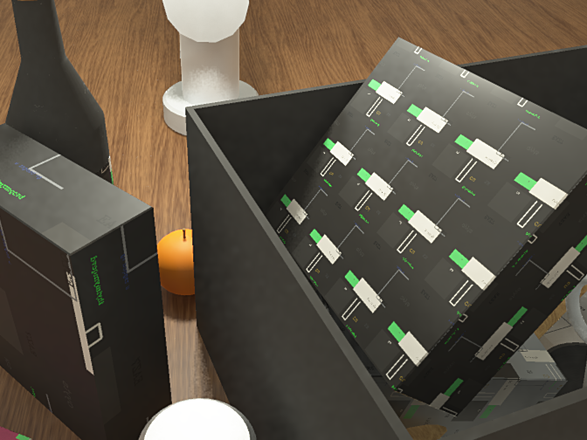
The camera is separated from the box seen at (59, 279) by 374 mm.
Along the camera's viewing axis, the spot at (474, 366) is 370 mm out.
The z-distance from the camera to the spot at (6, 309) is 460 mm.
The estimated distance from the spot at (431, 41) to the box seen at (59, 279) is 961 mm.
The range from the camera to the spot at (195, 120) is 443 mm.
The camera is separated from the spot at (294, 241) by 465 mm.
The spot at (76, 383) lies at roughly 436 mm from the camera.
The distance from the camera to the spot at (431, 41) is 1180 mm.
